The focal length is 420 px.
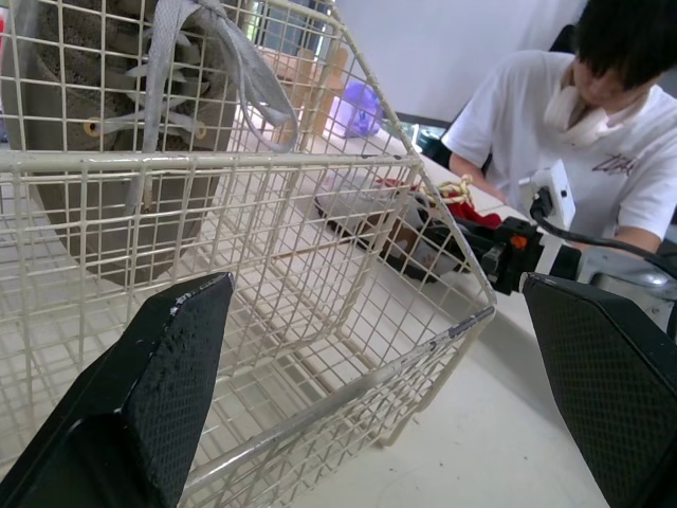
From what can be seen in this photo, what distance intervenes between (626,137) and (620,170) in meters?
0.07

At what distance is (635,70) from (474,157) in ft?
1.27

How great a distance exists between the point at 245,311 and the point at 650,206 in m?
0.90

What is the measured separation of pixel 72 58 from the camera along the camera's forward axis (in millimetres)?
187

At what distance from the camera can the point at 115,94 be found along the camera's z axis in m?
0.20

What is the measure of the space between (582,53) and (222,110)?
780 mm

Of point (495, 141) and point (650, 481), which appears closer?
point (650, 481)

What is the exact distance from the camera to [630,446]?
6.4 centimetres

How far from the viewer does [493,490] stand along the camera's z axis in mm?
222

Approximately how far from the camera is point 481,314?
173 mm

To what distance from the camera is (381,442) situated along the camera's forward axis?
8.75 inches

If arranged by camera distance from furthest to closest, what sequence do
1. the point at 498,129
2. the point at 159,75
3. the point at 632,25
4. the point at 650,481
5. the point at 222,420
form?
1. the point at 498,129
2. the point at 632,25
3. the point at 222,420
4. the point at 159,75
5. the point at 650,481

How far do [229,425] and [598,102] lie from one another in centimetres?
89.3

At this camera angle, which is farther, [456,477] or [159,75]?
[456,477]

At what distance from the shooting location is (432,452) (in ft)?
0.75

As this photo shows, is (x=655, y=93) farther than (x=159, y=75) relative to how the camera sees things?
Yes

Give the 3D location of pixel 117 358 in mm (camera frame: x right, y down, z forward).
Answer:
(-33, 15, 61)

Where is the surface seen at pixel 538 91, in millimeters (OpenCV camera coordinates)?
(435, -366, 902)

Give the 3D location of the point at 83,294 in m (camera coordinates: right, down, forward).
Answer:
(-0.094, 0.013, 0.151)

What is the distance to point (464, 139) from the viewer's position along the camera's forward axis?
104.0cm

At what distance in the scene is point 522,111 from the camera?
934 millimetres

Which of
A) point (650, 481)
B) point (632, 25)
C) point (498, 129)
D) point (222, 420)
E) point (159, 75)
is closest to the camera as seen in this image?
point (650, 481)
